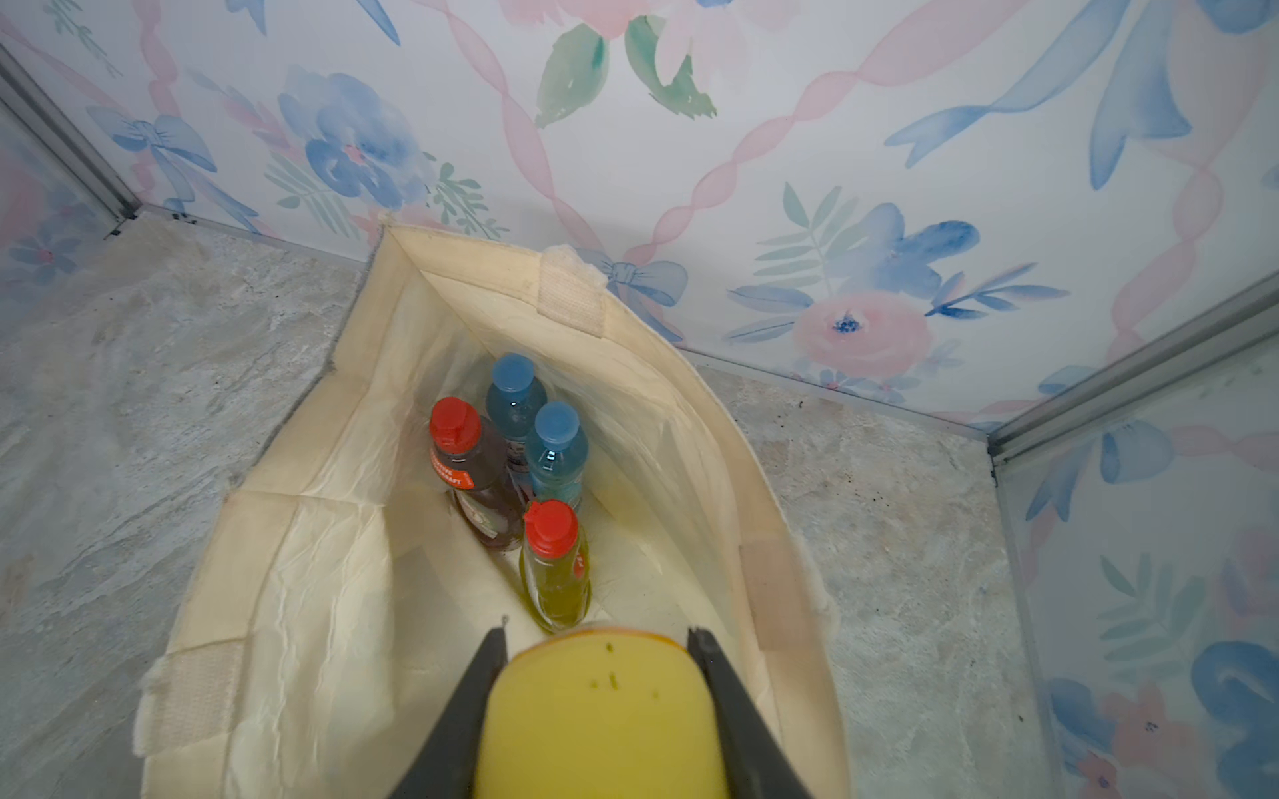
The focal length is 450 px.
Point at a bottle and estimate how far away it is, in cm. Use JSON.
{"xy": [468, 447], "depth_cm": 28.7}
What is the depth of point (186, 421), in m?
0.464
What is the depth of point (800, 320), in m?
0.513
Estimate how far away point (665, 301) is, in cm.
53.8
